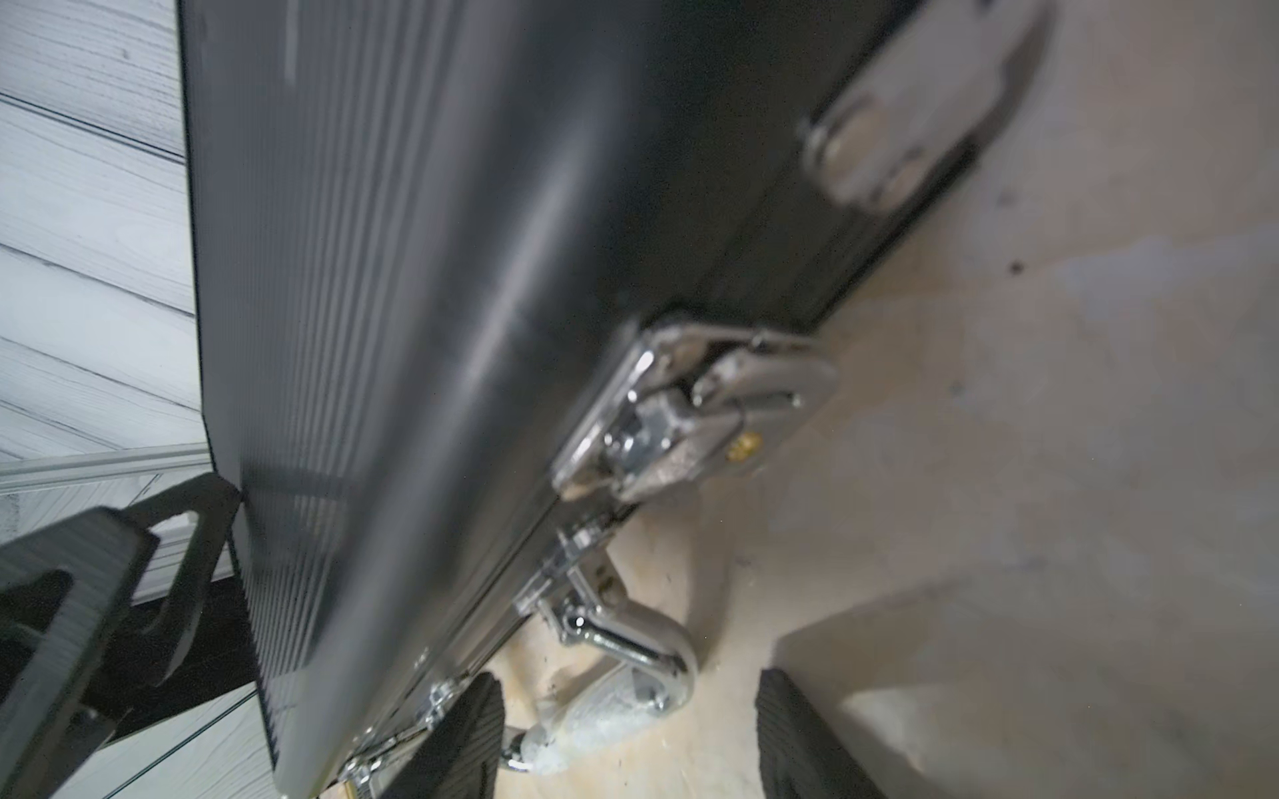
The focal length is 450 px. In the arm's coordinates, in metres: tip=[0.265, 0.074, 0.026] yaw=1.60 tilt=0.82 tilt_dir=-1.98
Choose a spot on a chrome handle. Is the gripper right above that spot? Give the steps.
Chrome handle: pixel (624, 650)
Spot straight below the gripper: (653, 667)
Gap right in the image ~ -0.002 m
Gap up in the image ~ 0.006 m
Image right, in the arm's axes = (cos(yaw), sin(yaw)) = (cos(1.60), sin(1.60)) = (-0.029, 1.000)
Image up, in the arm's axes = (-sin(yaw), cos(yaw)) = (-1.000, -0.029)
Move = gap right * image right + gap up * image up = -0.002 * (-0.029, 1.000) + 0.006 * (-1.000, -0.029) = (-0.006, -0.002) m
New position = tip + move = (0.265, 0.074) + (-0.006, -0.002) = (0.259, 0.072) m
Length of the move = sqrt((-0.006)**2 + (-0.002)**2) = 0.006 m
Lined up (within 0.02 m)? 0.006 < 0.02, so yes
